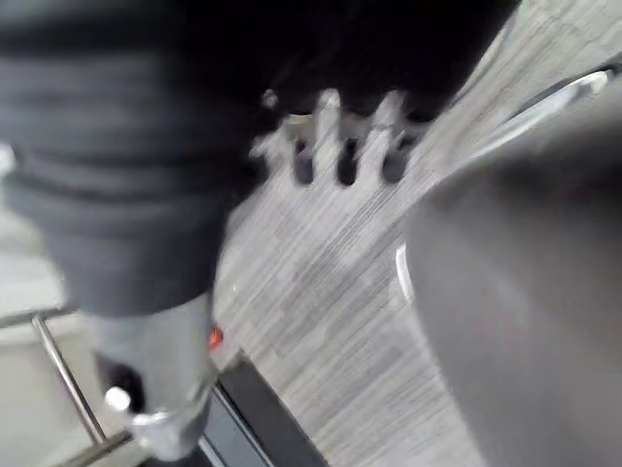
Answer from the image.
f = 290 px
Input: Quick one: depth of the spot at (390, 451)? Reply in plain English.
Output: Maybe 64.2 cm.
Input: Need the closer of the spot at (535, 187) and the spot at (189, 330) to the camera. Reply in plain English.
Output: The spot at (189, 330) is nearer the lens.
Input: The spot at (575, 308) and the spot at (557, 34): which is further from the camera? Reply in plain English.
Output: The spot at (557, 34), I'd say.
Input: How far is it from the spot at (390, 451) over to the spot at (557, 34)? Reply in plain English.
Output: Roughly 87.6 cm in a straight line.
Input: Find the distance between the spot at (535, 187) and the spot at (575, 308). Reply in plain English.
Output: Around 6.4 cm.
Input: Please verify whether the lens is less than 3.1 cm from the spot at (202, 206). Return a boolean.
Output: false
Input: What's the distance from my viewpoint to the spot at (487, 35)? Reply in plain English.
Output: Maybe 7.9 cm.
